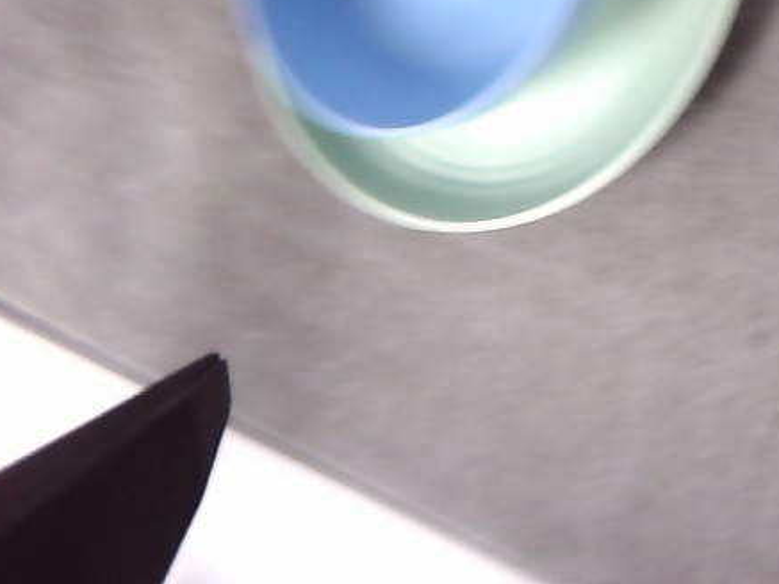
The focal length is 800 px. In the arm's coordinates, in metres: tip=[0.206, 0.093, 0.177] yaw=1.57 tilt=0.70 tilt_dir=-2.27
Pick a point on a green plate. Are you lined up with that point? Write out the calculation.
Green plate: pixel (533, 155)
Spot straight below the gripper: (772, 304)
Error right in the image ≈ -0.080 m
Error up in the image ≈ 0.050 m
Image right, in the arm's axes = (cos(yaw), sin(yaw)) = (cos(1.57), sin(1.57)) = (0.001, 1.000)
Image up, in the arm's axes = (-sin(yaw), cos(yaw)) = (-1.000, 0.001)
Move = error right × image right + error up × image up = -0.080 × (0.001, 1.000) + 0.050 × (-1.000, 0.001) = (-0.050, -0.080) m
New position = tip + move = (0.206, 0.093) + (-0.050, -0.080) = (0.156, 0.013) m
Distance to move = √((-0.050)² + (-0.080)²) = 0.094 m
Lined up (within 0.02 m)? 0.094 ≥ 0.02, so no
